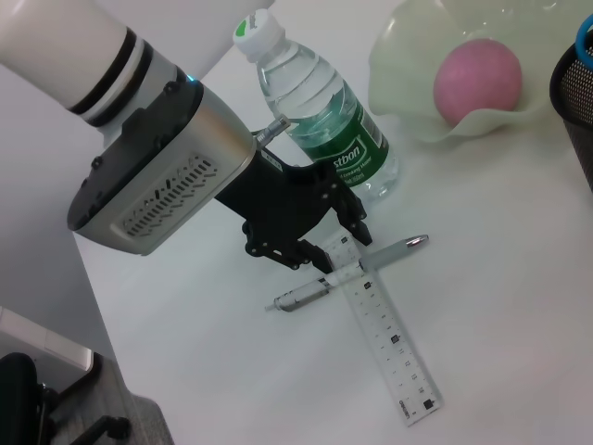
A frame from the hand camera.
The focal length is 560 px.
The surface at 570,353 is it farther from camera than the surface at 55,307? nope
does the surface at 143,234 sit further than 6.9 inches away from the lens yep
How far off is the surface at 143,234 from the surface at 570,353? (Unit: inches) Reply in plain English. Close to 9.7 inches.
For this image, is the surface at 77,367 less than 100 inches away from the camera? yep
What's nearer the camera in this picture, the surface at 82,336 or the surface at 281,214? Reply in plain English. The surface at 281,214, it seems.
